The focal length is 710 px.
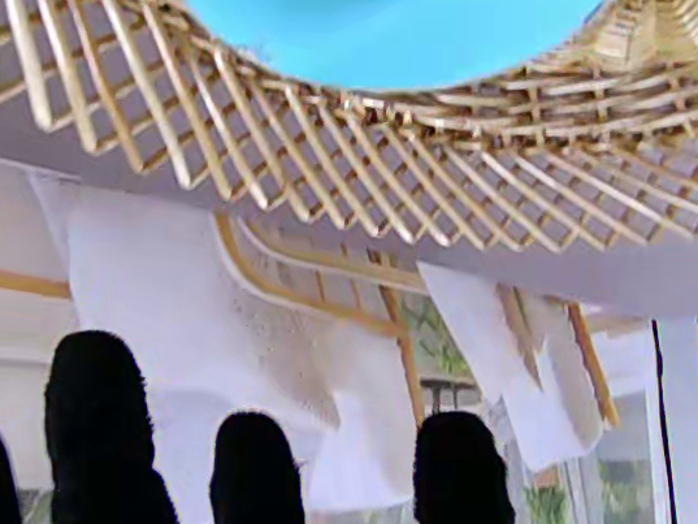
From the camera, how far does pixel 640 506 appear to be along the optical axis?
1.138 m

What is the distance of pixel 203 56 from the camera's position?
221 mm

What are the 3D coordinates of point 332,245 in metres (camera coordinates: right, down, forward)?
(-0.014, -0.012, 0.545)

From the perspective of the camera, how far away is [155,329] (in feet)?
1.479

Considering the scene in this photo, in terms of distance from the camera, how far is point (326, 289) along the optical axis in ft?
1.898

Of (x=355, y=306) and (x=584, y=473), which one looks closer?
(x=355, y=306)

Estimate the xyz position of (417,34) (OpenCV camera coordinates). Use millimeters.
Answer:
(14, -47, 153)

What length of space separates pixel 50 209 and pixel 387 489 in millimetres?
342

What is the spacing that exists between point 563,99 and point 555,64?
17mm

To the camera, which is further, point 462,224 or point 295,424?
point 295,424

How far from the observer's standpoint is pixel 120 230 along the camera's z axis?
45.6 cm

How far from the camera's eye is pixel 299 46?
0.502ft

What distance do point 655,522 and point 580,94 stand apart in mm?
1073

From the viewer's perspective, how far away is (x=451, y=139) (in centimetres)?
28.4

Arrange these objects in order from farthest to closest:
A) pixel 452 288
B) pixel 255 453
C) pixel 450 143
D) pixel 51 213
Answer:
1. pixel 452 288
2. pixel 51 213
3. pixel 450 143
4. pixel 255 453

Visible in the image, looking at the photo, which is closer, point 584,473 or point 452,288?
point 452,288

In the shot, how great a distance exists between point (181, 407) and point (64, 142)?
18.1 cm

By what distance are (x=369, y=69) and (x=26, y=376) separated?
30.6 cm

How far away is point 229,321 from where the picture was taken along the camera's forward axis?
0.497 metres

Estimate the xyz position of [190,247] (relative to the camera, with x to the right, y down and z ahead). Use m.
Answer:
(-0.112, -0.010, 0.491)

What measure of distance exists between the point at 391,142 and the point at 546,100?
0.066m

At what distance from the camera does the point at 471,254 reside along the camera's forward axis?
582 millimetres

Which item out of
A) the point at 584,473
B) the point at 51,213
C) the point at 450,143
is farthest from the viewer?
the point at 584,473
